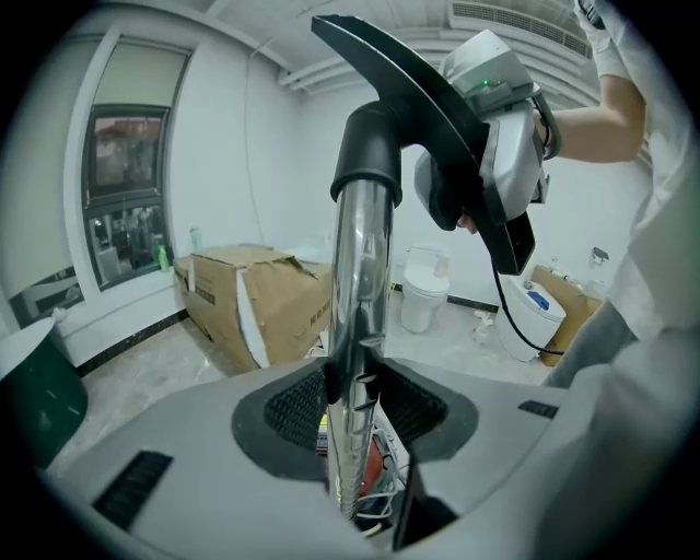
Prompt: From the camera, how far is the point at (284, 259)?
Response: The camera is 0.758 m from the point at (284, 259).

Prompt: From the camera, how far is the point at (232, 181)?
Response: The camera is 1.234 m from the point at (232, 181).

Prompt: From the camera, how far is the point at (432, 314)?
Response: The camera is 1.186 m from the point at (432, 314).

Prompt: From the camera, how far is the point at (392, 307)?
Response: The camera is 1.564 m from the point at (392, 307).

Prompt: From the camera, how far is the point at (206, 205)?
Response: The camera is 1.088 m from the point at (206, 205).

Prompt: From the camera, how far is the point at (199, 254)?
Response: The camera is 0.635 m from the point at (199, 254).

